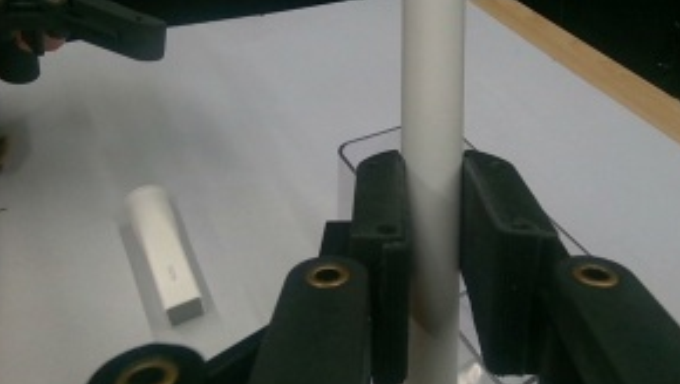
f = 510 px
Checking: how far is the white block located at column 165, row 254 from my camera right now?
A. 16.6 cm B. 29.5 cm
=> B.
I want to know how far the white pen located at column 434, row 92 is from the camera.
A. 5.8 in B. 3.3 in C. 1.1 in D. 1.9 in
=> B.
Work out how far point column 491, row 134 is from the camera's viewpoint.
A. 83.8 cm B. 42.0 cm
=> B.
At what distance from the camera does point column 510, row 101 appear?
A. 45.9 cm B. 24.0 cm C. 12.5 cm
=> A.
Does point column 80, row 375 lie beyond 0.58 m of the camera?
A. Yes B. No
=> B.
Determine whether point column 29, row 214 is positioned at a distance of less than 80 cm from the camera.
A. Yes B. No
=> A.
